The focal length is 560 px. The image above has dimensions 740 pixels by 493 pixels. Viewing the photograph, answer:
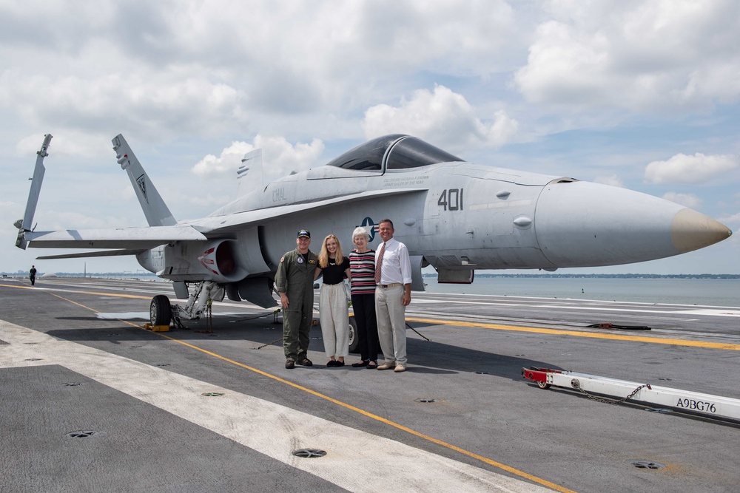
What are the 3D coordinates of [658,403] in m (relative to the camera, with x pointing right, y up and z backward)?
(2.65, -1.45, -5.18)

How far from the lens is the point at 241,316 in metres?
16.8

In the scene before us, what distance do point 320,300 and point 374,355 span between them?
1.04 meters

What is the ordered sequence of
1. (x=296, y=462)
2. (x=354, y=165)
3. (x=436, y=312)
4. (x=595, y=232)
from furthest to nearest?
(x=436, y=312) > (x=354, y=165) > (x=595, y=232) > (x=296, y=462)

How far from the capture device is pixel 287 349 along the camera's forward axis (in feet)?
24.9

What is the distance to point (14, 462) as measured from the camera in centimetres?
366

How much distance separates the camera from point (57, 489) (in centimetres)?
320

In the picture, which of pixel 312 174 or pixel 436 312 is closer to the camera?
pixel 312 174

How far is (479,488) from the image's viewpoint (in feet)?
10.6

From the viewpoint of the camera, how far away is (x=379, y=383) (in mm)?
6406

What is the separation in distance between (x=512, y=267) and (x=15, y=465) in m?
5.54

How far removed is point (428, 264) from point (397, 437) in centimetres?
399

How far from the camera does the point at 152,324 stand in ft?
40.9

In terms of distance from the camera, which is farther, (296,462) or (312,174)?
(312,174)

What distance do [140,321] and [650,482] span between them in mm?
13794

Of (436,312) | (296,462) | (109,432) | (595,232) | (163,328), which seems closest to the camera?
(296,462)

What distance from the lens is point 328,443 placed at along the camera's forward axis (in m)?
4.07

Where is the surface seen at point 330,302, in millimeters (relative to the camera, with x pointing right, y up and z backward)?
(-546, -776, -7785)

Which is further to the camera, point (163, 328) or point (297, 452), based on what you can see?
point (163, 328)

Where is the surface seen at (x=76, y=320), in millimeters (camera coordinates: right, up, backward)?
(-7637, -1926, -14688)

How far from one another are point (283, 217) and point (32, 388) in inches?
193

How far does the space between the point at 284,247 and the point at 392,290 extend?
3.61 meters

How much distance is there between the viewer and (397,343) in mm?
7316
